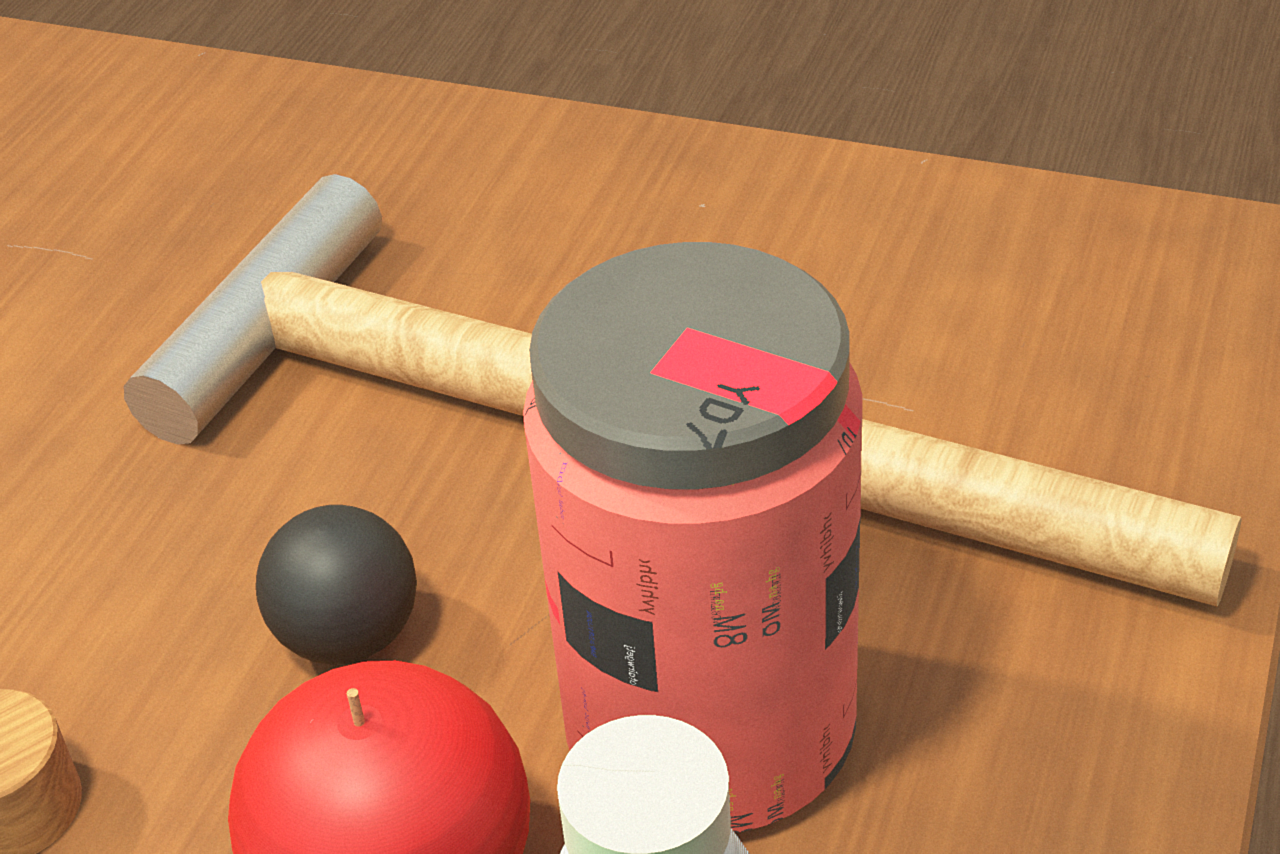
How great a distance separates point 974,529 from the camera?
0.551 metres

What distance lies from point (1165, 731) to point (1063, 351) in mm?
150

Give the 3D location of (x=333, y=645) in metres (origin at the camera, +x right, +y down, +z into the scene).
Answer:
(-0.080, 0.057, 0.522)

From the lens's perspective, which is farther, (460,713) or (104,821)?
(104,821)

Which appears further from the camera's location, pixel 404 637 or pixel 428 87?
pixel 428 87

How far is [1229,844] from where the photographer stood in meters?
0.485

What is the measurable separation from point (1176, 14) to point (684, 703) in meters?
2.017

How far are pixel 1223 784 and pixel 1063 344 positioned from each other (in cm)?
17.1

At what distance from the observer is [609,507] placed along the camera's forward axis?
42.0 cm

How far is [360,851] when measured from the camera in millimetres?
433

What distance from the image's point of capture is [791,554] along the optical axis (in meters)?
0.430

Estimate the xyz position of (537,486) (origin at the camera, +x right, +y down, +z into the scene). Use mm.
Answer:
(-23, 13, 441)

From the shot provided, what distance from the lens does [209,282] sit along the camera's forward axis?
2.211 ft

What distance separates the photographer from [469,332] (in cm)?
60.6

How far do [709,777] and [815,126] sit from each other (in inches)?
73.94

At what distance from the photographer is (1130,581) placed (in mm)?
541

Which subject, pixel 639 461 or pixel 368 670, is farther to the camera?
pixel 368 670
